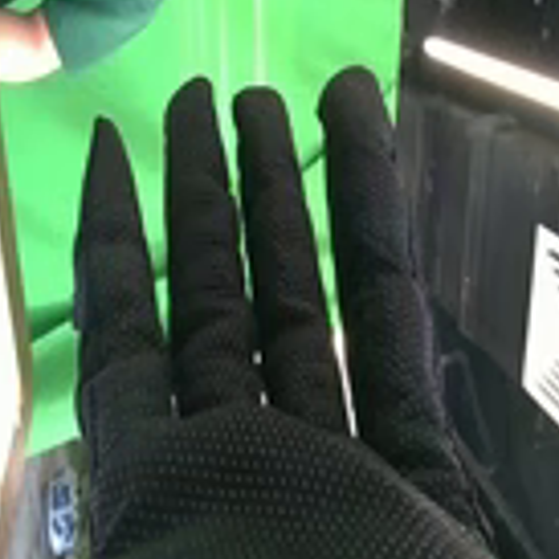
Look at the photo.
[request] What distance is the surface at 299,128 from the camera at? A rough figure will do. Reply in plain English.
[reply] The camera sees the surface at 299,128 at a depth of 130 cm.
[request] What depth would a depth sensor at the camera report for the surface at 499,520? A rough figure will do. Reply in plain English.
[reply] The surface at 499,520 has a depth from the camera of 216 cm.
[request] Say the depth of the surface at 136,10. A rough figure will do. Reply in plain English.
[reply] The camera sees the surface at 136,10 at a depth of 84 cm.
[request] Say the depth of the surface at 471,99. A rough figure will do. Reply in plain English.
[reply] From where the picture was taken, the surface at 471,99 is about 195 cm away.
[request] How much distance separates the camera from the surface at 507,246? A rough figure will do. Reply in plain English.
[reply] In this image, the depth of the surface at 507,246 is roughly 182 cm.
